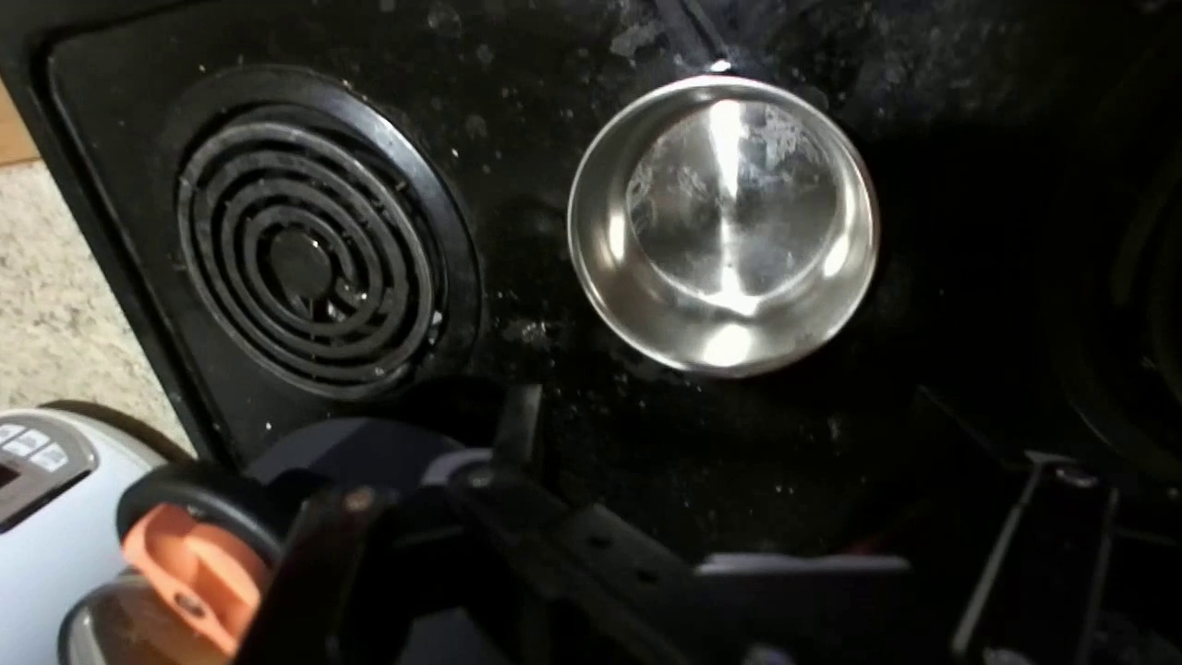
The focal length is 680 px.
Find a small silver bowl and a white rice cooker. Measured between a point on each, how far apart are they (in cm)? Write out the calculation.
Small silver bowl: at (724, 221), depth ≈ 28.3 cm
White rice cooker: at (64, 545), depth ≈ 44.2 cm
Difference in the image plane ≈ 44.1 cm
Depth difference = 44.2 - 28.3 = 15.9 cm
Total distance = sqrt(difference in the image plane^2 + depth difference^2) = sqrt(44.1^2 + 15.9^2) = 46.9 cm
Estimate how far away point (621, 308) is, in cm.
27.8
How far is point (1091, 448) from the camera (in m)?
0.284
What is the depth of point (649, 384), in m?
0.333
